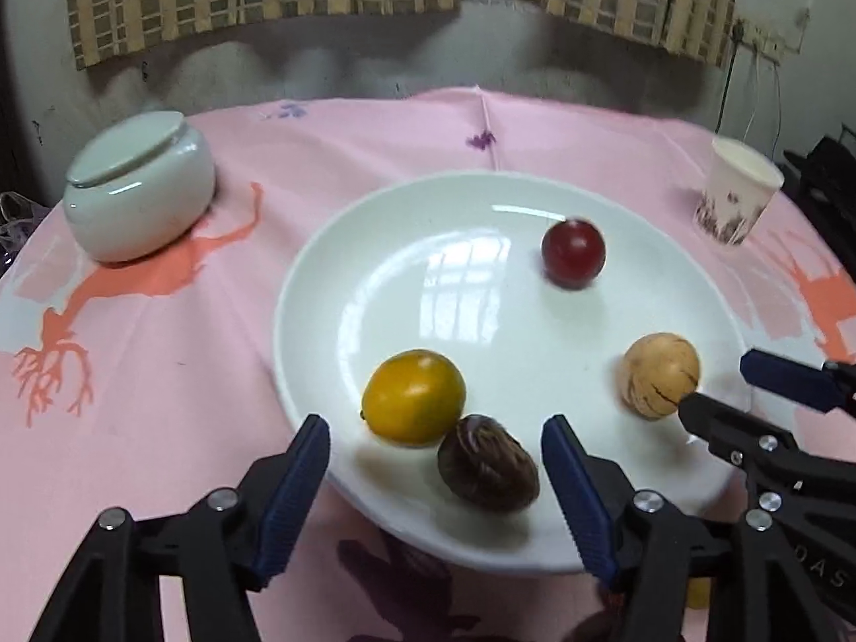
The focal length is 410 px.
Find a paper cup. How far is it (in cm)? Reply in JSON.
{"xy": [737, 191], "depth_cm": 24.3}
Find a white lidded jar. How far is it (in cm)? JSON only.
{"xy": [141, 185], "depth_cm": 21.7}
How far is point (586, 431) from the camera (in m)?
0.18
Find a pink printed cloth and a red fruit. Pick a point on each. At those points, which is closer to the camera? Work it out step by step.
Pink printed cloth: pixel (170, 359), depth ≈ 19.4 cm
Red fruit: pixel (572, 252), depth ≈ 22.4 cm
Depths: 19.4 < 22.4
Closer to the camera: pink printed cloth
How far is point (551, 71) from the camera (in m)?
0.78
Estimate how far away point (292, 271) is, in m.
0.20
